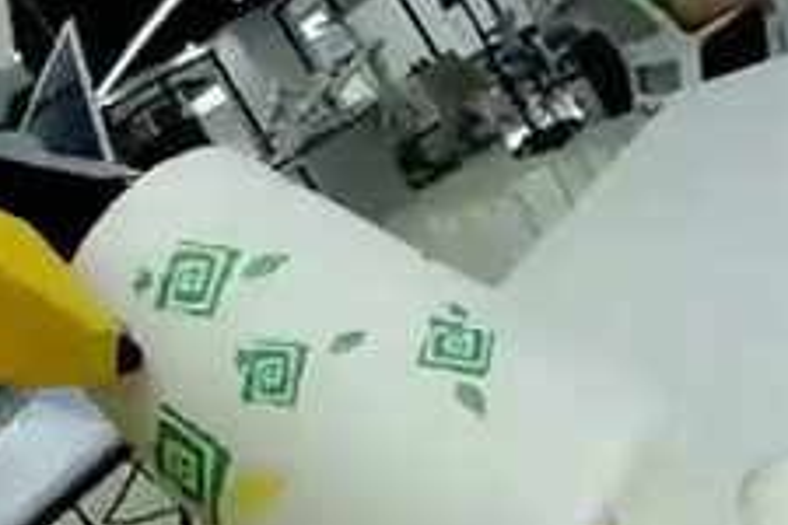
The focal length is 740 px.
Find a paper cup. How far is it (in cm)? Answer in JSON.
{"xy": [386, 439], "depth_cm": 8.9}
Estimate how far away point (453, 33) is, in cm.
563.3
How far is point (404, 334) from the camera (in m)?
0.098
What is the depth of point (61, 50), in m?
0.494
